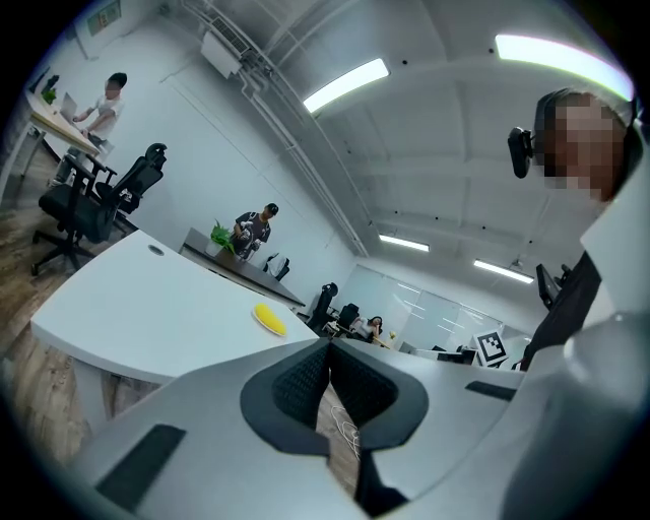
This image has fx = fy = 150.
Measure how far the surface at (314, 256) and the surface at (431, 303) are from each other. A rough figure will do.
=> 3.3 m
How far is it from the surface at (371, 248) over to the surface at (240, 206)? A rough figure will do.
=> 4.1 m
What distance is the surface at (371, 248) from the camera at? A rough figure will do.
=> 5.1 m
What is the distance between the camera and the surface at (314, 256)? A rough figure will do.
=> 4.1 m
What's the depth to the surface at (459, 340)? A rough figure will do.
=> 2.6 m
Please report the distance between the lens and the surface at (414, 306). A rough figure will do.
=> 3.6 m
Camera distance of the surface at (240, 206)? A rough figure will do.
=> 2.6 m
